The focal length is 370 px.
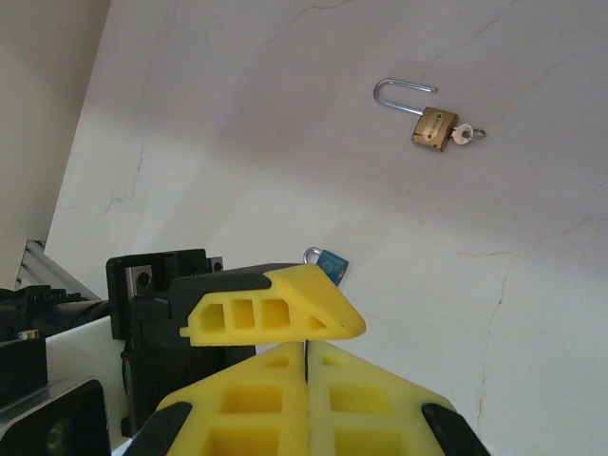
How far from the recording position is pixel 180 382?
0.505ft

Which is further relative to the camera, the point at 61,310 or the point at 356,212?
the point at 356,212

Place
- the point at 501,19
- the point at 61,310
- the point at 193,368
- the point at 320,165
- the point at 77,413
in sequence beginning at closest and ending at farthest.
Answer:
1. the point at 77,413
2. the point at 193,368
3. the point at 61,310
4. the point at 501,19
5. the point at 320,165

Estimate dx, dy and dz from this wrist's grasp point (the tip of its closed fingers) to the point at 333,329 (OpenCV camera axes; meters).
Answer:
(0.009, 0.001, 0.032)

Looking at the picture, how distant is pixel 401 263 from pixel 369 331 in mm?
63

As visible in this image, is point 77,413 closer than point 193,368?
Yes

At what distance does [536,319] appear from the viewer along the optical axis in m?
0.250

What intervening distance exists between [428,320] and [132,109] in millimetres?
484

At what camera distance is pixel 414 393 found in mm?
66

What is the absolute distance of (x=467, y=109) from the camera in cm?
28.8

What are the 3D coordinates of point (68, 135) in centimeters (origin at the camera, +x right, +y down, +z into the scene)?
(-40.9, -16.3, 64.9)

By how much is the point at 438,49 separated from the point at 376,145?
91 mm

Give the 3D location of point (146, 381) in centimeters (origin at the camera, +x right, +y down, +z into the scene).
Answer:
(-6.0, 6.0, 14.4)

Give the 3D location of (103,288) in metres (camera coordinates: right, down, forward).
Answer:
(-0.281, 0.085, 0.523)

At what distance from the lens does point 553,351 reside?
0.243 m

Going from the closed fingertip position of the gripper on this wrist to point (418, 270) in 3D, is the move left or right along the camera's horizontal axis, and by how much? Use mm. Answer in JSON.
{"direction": "right", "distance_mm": 91}

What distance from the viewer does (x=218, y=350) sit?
175mm

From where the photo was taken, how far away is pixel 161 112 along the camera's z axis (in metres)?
0.496

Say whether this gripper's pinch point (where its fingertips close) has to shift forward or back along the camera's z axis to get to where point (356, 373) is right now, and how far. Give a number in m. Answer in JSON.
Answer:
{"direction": "back", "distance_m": 0.020}

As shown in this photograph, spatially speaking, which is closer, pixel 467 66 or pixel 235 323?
pixel 235 323

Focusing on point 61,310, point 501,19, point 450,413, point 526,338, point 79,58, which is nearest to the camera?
point 450,413

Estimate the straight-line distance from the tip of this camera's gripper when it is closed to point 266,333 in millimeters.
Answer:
39

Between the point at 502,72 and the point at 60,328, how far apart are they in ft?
1.102

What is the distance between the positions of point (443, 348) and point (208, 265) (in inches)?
7.61

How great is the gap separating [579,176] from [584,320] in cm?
9.4

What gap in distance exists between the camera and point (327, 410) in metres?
0.062

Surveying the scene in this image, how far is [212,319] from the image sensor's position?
13.9 cm
